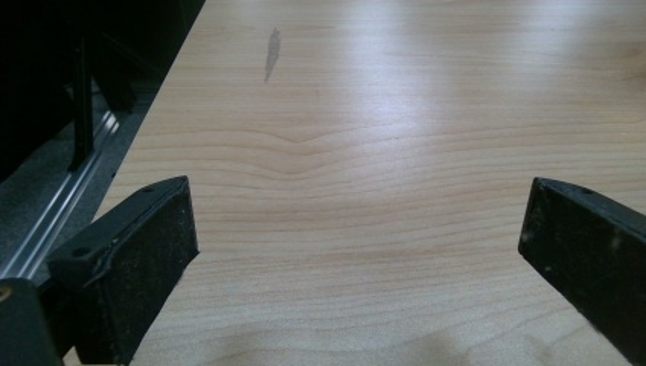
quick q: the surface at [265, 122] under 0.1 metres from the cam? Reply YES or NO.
NO.
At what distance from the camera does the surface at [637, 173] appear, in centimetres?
Approx. 19.2 centimetres.
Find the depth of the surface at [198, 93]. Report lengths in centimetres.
Approx. 25.6 centimetres.
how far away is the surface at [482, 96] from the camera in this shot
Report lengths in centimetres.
Approx. 25.0 centimetres.
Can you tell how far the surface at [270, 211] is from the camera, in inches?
Approx. 7.0 inches.
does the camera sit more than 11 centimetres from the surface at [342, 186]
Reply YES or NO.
YES.
